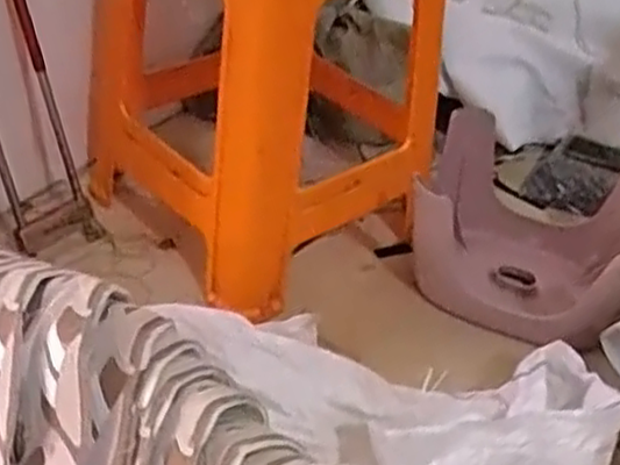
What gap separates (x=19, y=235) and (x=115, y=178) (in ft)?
0.590

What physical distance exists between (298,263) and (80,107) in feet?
1.419

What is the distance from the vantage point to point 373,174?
3.493ft

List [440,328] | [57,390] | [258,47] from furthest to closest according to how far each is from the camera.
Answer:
1. [440,328]
2. [258,47]
3. [57,390]

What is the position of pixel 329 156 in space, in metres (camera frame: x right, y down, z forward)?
(0.030, -0.116, 1.286)

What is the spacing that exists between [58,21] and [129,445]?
673 mm

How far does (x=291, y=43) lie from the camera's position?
957 millimetres

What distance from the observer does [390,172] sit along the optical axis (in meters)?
1.081

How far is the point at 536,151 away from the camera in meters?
1.365

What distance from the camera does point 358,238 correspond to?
113.9 centimetres

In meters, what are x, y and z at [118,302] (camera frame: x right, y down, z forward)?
(-0.159, 0.058, 0.699)

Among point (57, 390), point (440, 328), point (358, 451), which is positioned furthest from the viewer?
point (440, 328)

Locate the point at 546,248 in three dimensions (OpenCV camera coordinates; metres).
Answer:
(0.322, 0.021, 1.151)

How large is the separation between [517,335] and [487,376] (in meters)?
0.061

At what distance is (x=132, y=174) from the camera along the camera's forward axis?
1132 millimetres

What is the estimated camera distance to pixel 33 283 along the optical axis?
69.6cm

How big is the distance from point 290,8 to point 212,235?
30.7 centimetres

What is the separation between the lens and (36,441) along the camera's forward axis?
621mm

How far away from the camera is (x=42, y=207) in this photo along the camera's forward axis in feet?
3.434

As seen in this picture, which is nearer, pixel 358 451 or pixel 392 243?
pixel 358 451

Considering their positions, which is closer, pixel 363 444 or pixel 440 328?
pixel 363 444

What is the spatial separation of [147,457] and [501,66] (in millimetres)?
953

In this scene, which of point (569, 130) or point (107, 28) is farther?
point (569, 130)
